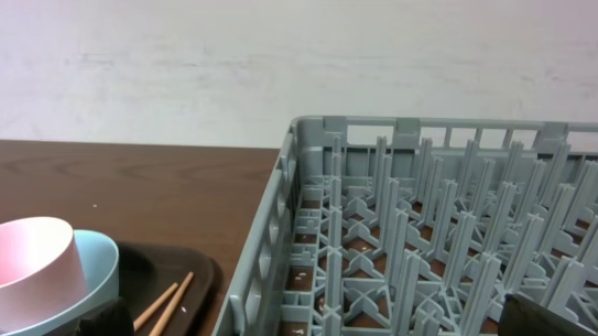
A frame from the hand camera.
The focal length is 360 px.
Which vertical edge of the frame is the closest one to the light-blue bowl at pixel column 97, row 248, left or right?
Left.
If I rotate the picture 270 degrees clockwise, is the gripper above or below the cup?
Above.
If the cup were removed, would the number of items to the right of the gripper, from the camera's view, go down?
No.
